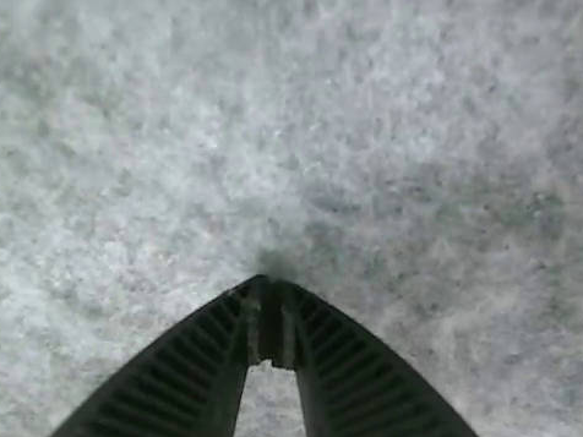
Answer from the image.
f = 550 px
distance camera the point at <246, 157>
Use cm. 11.1
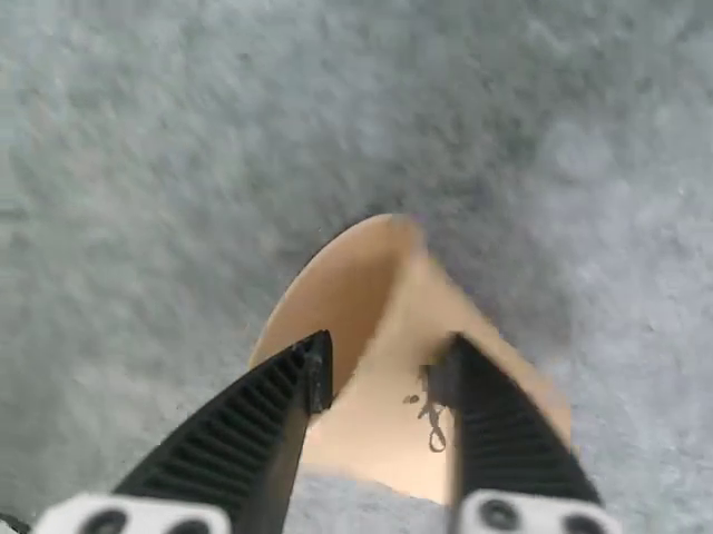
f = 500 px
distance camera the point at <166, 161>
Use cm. 16.4
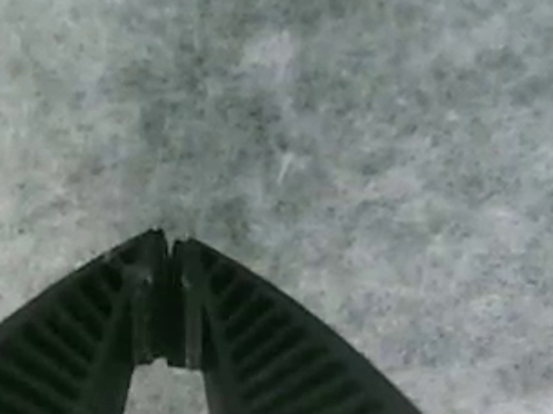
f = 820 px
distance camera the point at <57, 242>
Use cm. 12.9
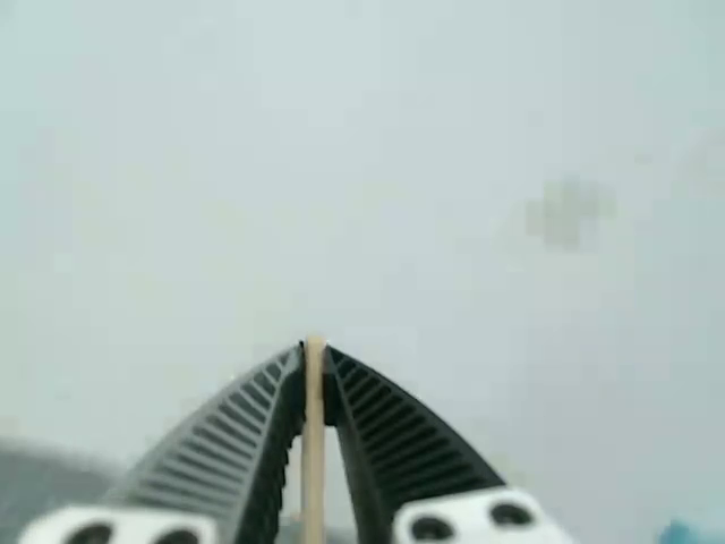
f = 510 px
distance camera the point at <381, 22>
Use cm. 36.1
